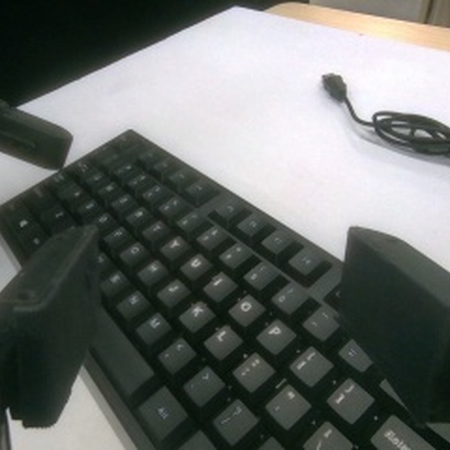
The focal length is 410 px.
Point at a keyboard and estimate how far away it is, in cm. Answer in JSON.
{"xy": [229, 368], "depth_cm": 17.6}
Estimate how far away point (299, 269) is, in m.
0.201
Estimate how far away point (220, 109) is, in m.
0.367
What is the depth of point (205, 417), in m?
0.163
